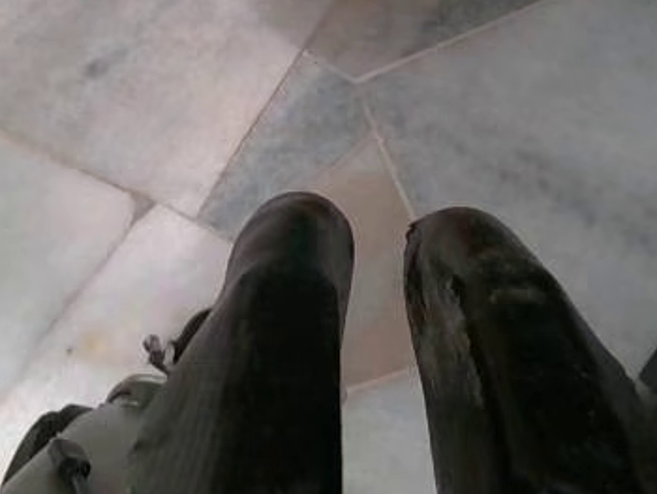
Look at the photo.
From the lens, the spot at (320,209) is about 0.105 meters away.
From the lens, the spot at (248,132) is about 0.635 meters away.
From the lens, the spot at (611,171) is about 0.673 meters away.
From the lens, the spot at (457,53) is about 0.651 meters away.
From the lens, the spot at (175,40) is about 0.625 meters away.
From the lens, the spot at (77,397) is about 0.631 meters away.
